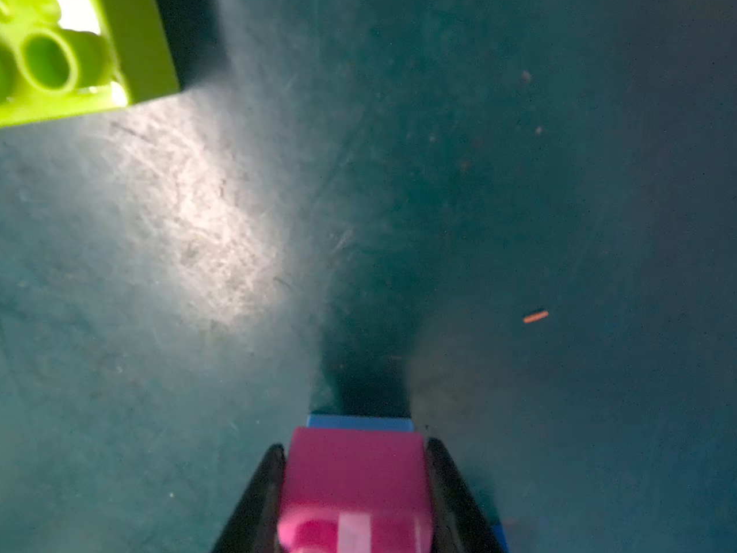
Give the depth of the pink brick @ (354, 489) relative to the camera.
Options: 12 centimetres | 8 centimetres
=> 8 centimetres
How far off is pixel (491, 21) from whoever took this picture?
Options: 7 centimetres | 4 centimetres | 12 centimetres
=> 7 centimetres
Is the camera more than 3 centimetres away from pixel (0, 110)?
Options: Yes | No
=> Yes
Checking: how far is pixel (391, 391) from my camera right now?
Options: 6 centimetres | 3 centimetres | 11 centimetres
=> 11 centimetres
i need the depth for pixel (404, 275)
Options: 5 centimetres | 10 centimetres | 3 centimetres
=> 10 centimetres
